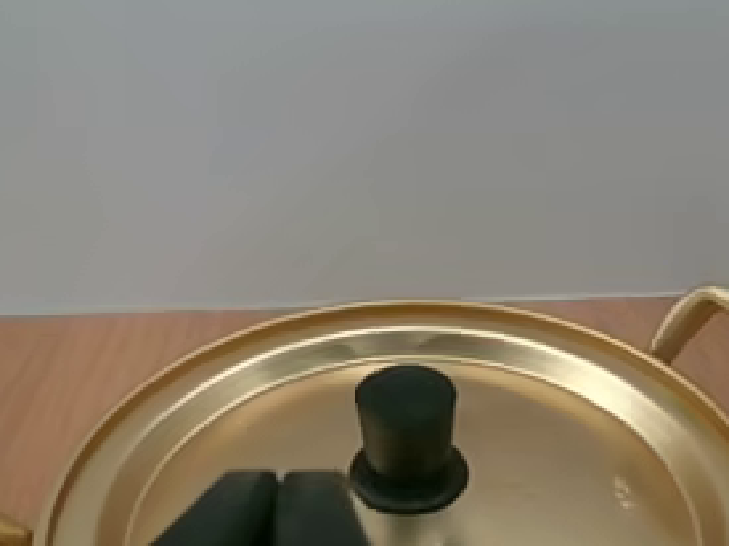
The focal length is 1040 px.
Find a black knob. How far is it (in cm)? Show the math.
Pixel: (409, 467)
Opposite edges: (409, 364), (409, 512)
Apparent size = 512 − 364 = 148 px
True size ≈ 3.3 cm
Depth = focal length × true size ÷ apparent size = 1040 × 3.3 ÷ 148 = 23.2 cm
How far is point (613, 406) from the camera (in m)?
0.275
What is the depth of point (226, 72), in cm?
39.8
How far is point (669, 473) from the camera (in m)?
0.252
